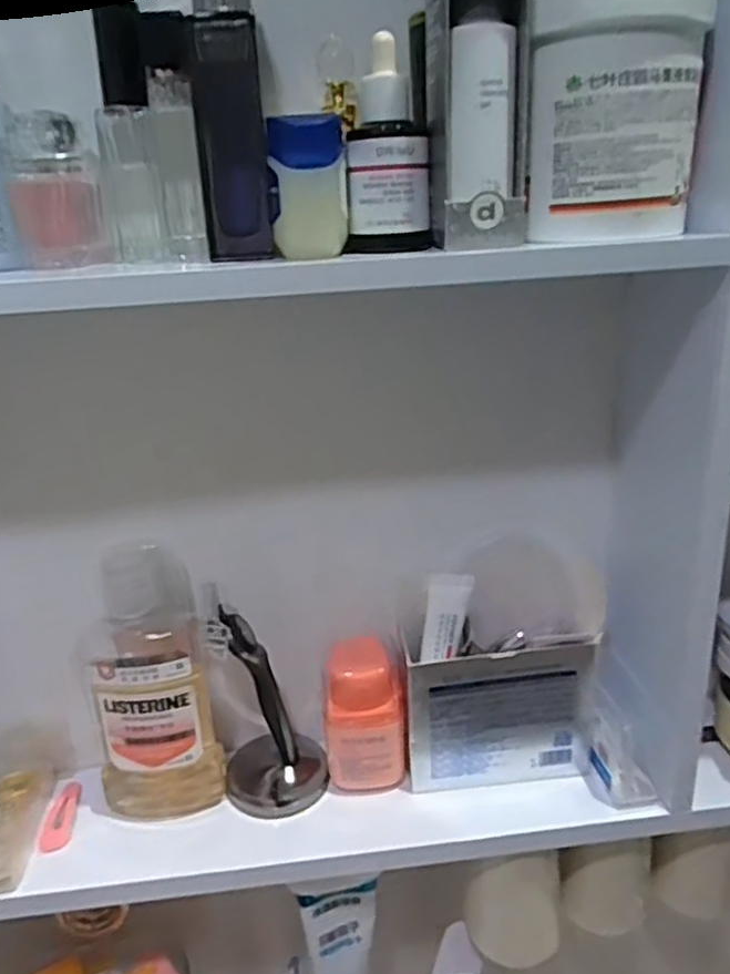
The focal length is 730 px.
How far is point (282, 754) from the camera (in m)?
0.45
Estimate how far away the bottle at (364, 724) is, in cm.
46.7
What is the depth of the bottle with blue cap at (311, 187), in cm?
33.4
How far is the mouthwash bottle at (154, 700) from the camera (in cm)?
45.2
